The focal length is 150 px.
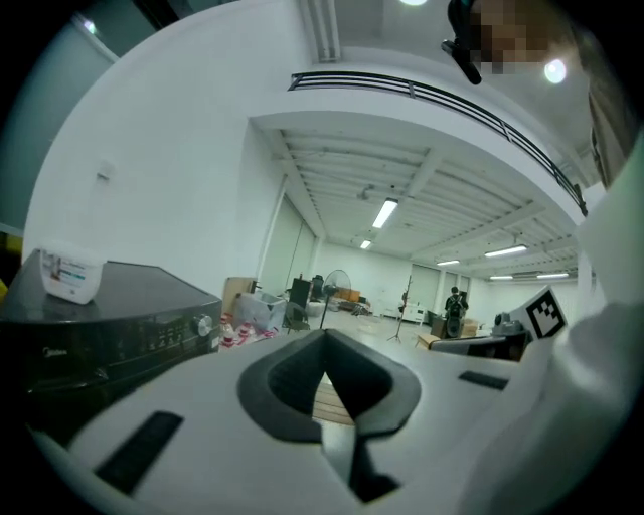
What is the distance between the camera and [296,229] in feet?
12.018

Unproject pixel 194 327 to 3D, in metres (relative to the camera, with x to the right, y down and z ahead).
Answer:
(-0.366, 0.205, 0.334)

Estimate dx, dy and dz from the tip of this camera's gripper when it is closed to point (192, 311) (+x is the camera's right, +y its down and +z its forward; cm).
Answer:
(-36.5, 9.9, 21.7)

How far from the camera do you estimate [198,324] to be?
0.339 metres

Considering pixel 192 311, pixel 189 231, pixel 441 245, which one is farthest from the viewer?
pixel 441 245

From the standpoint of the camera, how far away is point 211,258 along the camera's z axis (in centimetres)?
127.0

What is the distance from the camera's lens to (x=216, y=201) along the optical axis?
1187 mm

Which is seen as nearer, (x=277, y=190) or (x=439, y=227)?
(x=277, y=190)

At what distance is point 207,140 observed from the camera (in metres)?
0.873

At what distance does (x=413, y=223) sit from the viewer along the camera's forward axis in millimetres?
3192

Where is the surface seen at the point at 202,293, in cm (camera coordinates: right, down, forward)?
(-42.9, 13.4, 45.2)

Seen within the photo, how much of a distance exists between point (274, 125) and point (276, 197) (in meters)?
1.092

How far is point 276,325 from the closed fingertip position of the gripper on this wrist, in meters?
1.972

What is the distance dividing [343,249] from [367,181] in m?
2.981

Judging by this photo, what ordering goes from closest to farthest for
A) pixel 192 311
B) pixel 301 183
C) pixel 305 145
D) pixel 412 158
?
pixel 192 311 → pixel 412 158 → pixel 305 145 → pixel 301 183

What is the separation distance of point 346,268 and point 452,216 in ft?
10.847

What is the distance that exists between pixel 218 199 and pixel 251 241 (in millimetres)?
741

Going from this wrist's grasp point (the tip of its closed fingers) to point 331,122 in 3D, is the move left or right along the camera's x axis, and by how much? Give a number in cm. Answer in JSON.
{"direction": "right", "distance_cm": 7.6}

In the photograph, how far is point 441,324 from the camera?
3.200 metres

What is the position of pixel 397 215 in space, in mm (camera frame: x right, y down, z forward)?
(1635, -877, 3035)

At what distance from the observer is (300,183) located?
2.728 m

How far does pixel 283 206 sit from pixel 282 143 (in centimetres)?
116.4

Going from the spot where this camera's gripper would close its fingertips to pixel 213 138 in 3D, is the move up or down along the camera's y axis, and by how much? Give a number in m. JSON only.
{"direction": "up", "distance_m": 1.049}

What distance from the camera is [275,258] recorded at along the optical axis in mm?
2845

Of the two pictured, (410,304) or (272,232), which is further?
(410,304)

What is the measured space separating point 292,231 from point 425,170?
2807 millimetres
